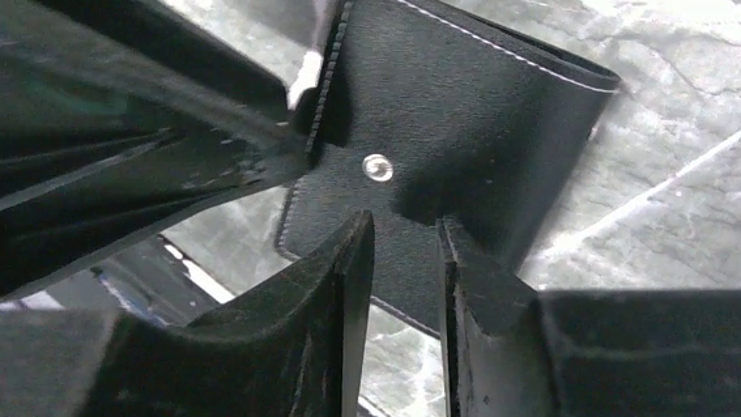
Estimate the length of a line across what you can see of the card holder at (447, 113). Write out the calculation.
Actual span: about 7.8 cm
Edge pixels: (300, 113), (546, 211)
Apparent span = sqrt((546 - 300)^2 + (211 - 113)^2) = 265 px
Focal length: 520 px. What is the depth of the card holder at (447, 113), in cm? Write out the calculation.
Distance from the camera = focal length * actual span / apparent span = 520 * 7.8 / 265 = 15.3 cm
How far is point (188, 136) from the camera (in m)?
0.120
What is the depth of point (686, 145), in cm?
13.8
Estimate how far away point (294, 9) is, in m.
0.182
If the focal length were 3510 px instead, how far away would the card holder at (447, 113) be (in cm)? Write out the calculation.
Distance from the camera = focal length * actual span / apparent span = 3510 * 7.8 / 265 = 103.3 cm
